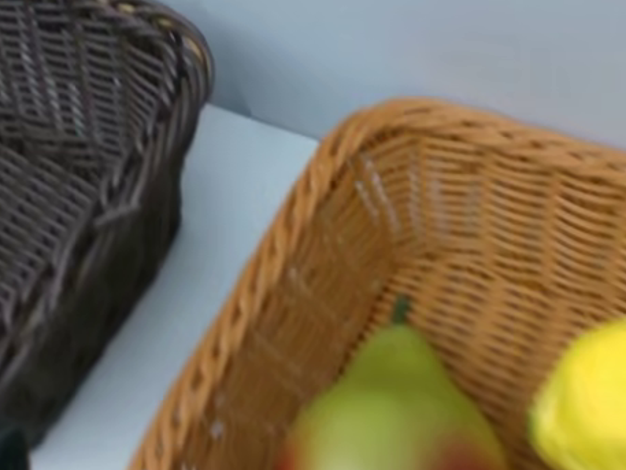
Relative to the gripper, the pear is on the right.
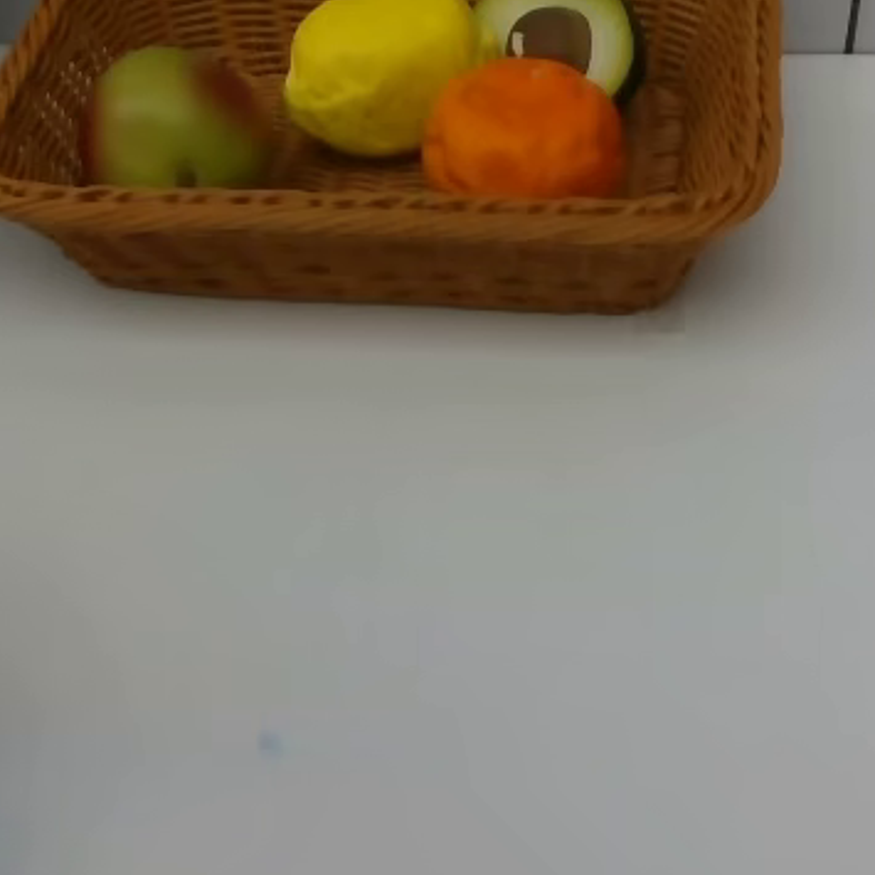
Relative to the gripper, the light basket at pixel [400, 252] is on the left.
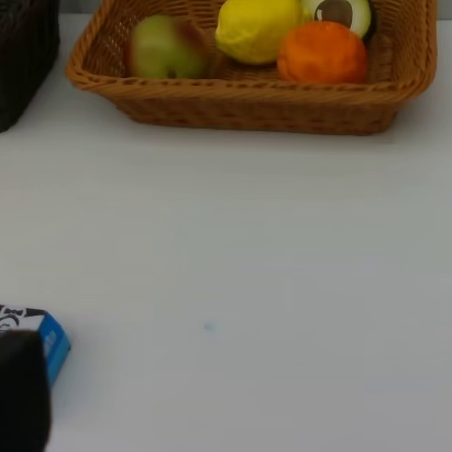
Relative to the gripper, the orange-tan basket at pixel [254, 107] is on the left.
